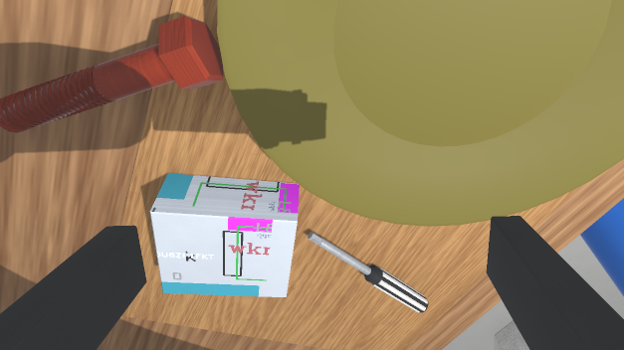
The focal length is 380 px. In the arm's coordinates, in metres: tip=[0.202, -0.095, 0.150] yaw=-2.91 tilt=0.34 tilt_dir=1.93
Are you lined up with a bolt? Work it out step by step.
Bolt: at (118, 78)
Spot straight below the gripper: (316, 72)
Error right in the picture: about -0.093 m
Error up in the picture: about 0.011 m
Picture right, in the arm's axes = (cos(yaw), sin(yaw)) = (cos(-2.91), sin(-2.91)) = (-0.973, -0.230)
Picture up, in the arm's axes = (-sin(yaw), cos(yaw)) = (0.230, -0.973)
Move = error right * picture right + error up * picture up = -0.093 * (-0.973, -0.230) + 0.011 * (0.230, -0.973) = (0.093, 0.011) m
Target = tip + move = (0.202, -0.095) + (0.093, 0.011) = (0.295, -0.084) m
Length of the move = sqrt(0.093^2 + 0.011^2) = 0.094 m
Lined up (within 0.02 m)? 0.094 >= 0.02, so no
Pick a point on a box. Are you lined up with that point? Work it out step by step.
Box: at (225, 235)
Spot straight below the gripper: (316, 72)
Error right in the picture: about -0.062 m
Error up in the picture: about -0.095 m
Picture right, in the arm's axes = (cos(yaw), sin(yaw)) = (cos(-2.91), sin(-2.91)) = (-0.973, -0.230)
Picture up, in the arm's axes = (-sin(yaw), cos(yaw)) = (0.230, -0.973)
Move = error right * picture right + error up * picture up = -0.062 * (-0.973, -0.230) + (-0.095) * (0.230, -0.973) = (0.038, 0.107) m
Target = tip + move = (0.202, -0.095) + (0.038, 0.107) = (0.240, 0.012) m
Length of the move = sqrt(0.038^2 + 0.107^2) = 0.114 m
Lined up (within 0.02 m)? 0.114 >= 0.02, so no
